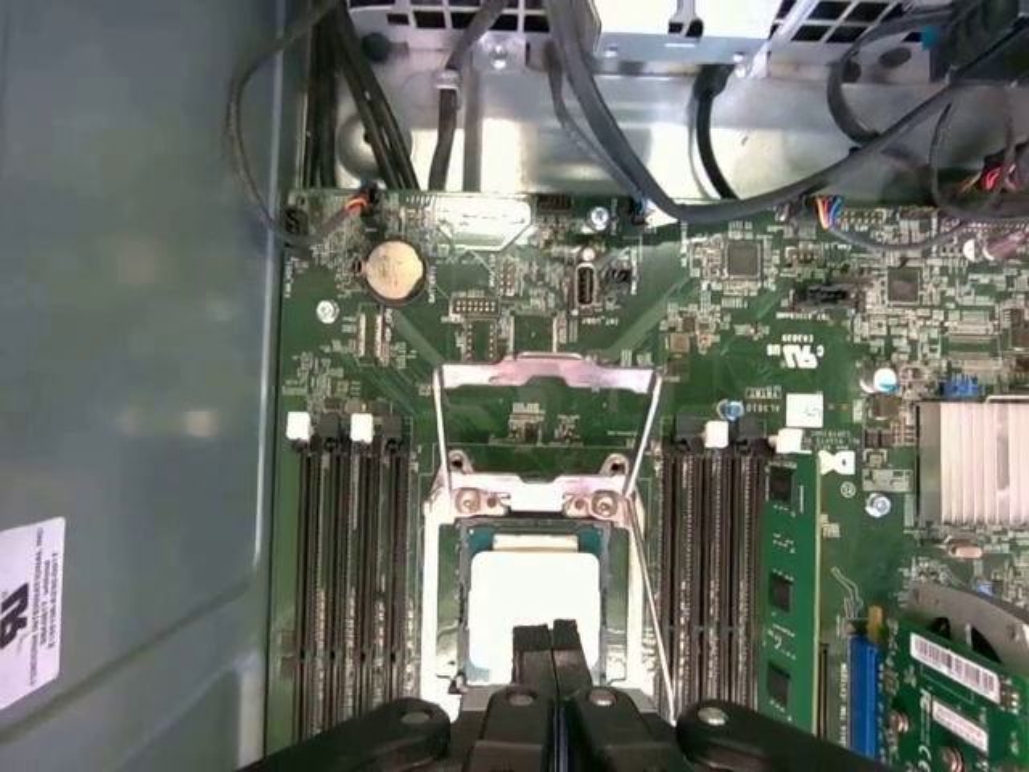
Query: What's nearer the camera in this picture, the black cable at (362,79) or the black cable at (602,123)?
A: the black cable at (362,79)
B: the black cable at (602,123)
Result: B: the black cable at (602,123)
